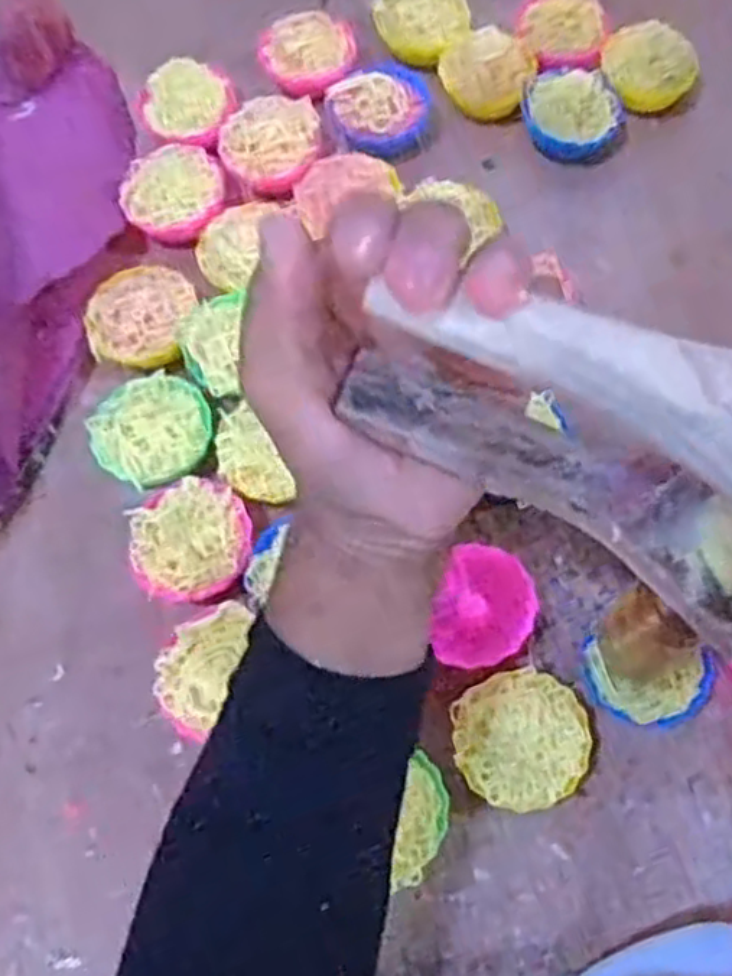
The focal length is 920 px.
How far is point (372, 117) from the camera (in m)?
0.560
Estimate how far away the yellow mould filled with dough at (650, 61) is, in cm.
60.3
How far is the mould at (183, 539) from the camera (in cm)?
46.9
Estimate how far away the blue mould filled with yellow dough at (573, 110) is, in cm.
58.6
